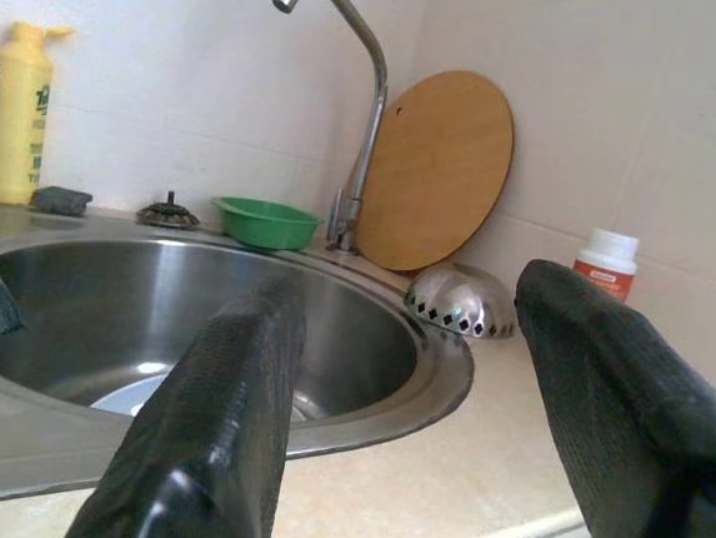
Can you tell me which is farther away, the surface at [442, 477] or the surface at [385, 297]?

The surface at [385, 297].

Can you tell me which is farther away, the surface at [472, 232] or the surface at [677, 106]?

The surface at [472, 232].

Can you tell me which is farther away, the surface at [154, 363] or the surface at [677, 133]?

The surface at [154, 363].

What's the distance from my viewpoint to the surface at [171, 399]?

0.062 m.

